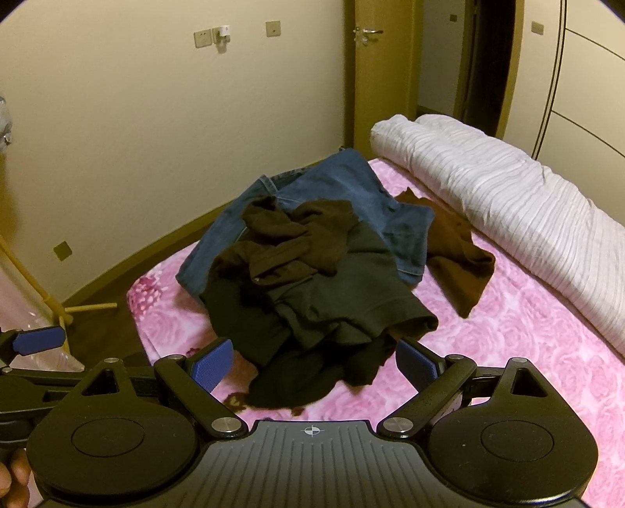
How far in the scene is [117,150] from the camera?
1.048 meters

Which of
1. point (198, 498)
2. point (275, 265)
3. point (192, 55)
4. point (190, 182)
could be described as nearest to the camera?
point (198, 498)

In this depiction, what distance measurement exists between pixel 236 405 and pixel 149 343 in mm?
233

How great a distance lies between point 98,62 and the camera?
2.404 feet

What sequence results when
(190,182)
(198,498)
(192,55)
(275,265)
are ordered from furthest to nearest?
(190,182), (192,55), (275,265), (198,498)

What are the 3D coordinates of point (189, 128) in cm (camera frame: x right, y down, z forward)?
(-56.9, -68.1, 123.6)

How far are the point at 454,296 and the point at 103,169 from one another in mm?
1430

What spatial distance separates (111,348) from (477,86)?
325.0cm

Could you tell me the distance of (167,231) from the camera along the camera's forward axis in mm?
1490

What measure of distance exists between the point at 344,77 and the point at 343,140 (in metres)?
0.496

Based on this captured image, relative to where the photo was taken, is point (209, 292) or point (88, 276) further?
point (88, 276)

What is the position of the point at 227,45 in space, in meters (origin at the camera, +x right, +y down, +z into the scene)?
(-0.374, -1.072, 1.074)

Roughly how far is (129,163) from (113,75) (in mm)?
444

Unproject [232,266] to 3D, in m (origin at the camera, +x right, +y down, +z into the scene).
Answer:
(-0.118, -0.002, 0.464)

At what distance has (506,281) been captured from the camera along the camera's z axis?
606mm

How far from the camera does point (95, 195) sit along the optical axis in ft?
3.548

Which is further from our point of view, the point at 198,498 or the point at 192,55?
the point at 192,55

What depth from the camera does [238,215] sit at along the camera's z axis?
57.1 centimetres

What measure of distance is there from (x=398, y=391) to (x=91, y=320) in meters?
1.502

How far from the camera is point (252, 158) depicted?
1.600 meters

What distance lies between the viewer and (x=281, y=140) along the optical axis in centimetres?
166.4

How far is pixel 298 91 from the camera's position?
1506 mm
